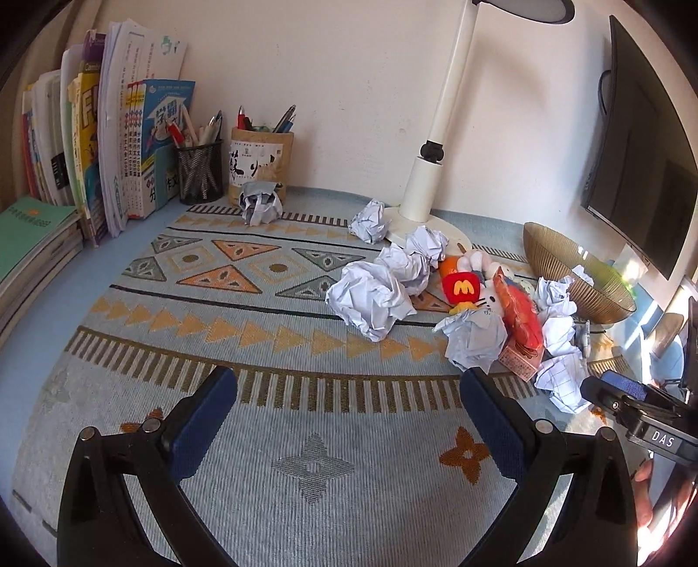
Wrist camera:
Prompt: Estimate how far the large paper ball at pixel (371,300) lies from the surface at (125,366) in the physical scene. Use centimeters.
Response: 19

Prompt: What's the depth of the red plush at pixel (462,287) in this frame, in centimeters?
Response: 24

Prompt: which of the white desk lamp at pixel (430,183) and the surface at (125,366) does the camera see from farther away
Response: white desk lamp at pixel (430,183)

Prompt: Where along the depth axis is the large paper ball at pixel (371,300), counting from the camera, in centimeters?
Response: 20

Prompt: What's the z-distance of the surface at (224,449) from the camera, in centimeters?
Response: 12

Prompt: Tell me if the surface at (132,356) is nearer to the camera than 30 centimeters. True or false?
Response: true

